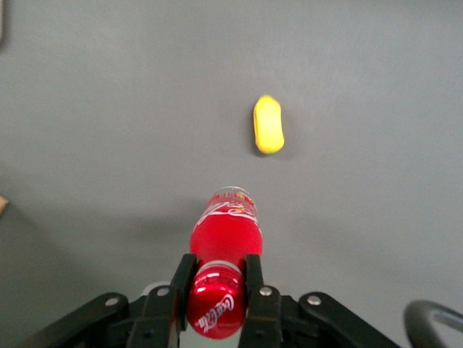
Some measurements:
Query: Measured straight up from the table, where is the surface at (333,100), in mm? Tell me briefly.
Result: Its height is 0 millimetres.
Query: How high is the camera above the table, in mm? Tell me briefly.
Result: It's 465 millimetres up.
